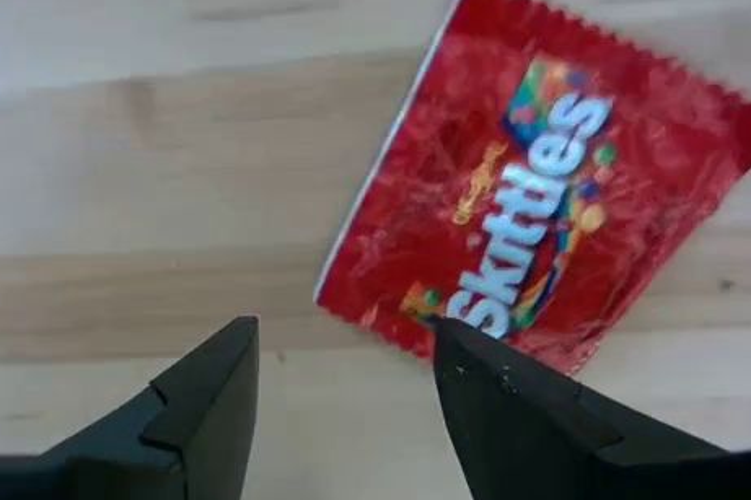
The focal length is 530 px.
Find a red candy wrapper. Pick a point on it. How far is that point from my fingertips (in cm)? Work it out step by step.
Where the fingertips would meet: pixel (362, 349), depth: about 10.9 cm
Red candy wrapper: pixel (567, 149), depth: about 11.2 cm
Ahead = object depth - fingertip depth = 11.2 - 10.9 = 0.3 cm
Right of the fingertips: about 4.4 cm
Down from the fingertips: about -4.2 cm
Total distance = sqrt(ahead^2 + right^2 + down^2) = sqrt(0.3^2 + 4.4^2 + (-4.2)^2) = 6.1 cm
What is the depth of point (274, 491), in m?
0.158
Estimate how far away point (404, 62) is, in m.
0.116
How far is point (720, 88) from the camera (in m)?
0.106
